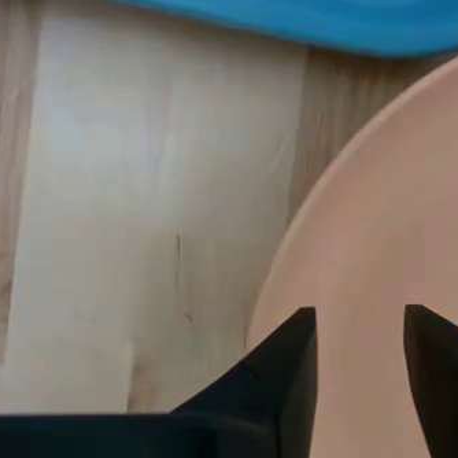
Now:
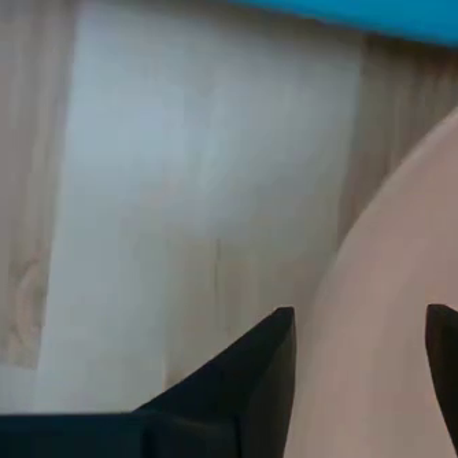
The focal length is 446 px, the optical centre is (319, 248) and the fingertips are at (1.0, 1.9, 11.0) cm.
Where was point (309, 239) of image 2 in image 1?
[259, 227]
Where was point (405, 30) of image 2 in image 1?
[345, 42]
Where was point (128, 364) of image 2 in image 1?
[92, 356]
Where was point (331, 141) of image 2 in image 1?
[277, 140]
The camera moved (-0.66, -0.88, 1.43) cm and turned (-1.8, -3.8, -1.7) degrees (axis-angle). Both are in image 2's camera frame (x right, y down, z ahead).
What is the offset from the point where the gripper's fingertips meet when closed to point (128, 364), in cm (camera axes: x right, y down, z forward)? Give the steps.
Same point in image 1: (92, 356)
Lens distortion: small
Corrected for the turn = (92, 356) rotated by (1.8, 3.8, 1.7) degrees = (127, 332)
Shift in y = 332 - 364 = -32 px
Pixels from centre = 332 - 248 = 84 px
Depth = (focal length * move down - pixels from centre * move ahead) / shift = (446 * (-0.88) - 84 * 1.43) / (-32) = (-392.48 - 120.12) / (-32) = -512.6 / (-32) = 16.0 cm
Right of the camera = (x - centre x) * depth / focal length = (128 - 319) * 16.0 / 446 = -6.9 cm
Down from the camera = (y - centre y) * depth / focal length = (364 - 248) * 16.0 / 446 = 4.2 cm
From the fingertips = (right, down, depth) - fingertips = (-6.9, 4.2, 16.0) - (1.0, 1.9, 11.0) = (-7.9, 2.3, 5.0) cm
Between the fingers? no
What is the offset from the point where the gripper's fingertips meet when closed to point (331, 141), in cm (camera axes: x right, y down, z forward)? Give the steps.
Same point in image 1: (277, 140)
Lens distortion: small
Corrected for the turn = (277, 140) rotated by (1.8, 3.8, 1.7) degrees = (310, 125)
Shift in x = 310 - 331 = -21 px
Pixels from centre = 310 - 319 = -9 px
Depth = (focal length * move right - pixels from centre * move ahead) / shift = (446 * (-0.66) - (-9) * 1.43) / (-21) = (-294.36 - (-12.87)) / (-21) = -281.49 / (-21) = 13.4 cm
Right of the camera = (x - centre x) * depth / focal length = (331 - 319) * 13.4 / 446 = 0.4 cm
Down from the camera = (y - centre y) * depth / focal length = (141 - 248) * 13.4 / 446 = -3.2 cm
From the fingertips = (right, down, depth) - fingertips = (0.4, -3.2, 13.4) - (1.0, 1.9, 11.0) = (-0.6, -5.1, 2.4) cm
Between the fingers? no
